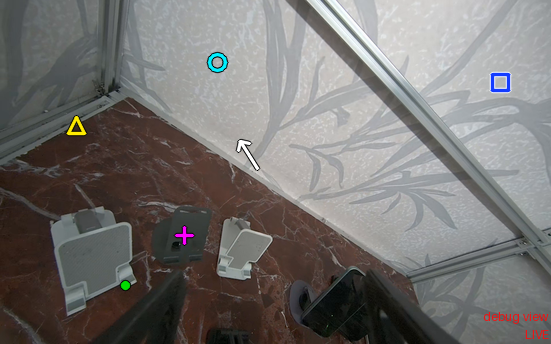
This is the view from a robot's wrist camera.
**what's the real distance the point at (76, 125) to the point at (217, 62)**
289 mm

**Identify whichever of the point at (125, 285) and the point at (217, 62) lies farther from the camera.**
the point at (217, 62)

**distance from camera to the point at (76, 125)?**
357 mm

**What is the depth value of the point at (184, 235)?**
303 mm

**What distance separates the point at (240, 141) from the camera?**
544 mm

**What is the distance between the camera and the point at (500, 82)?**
380 mm

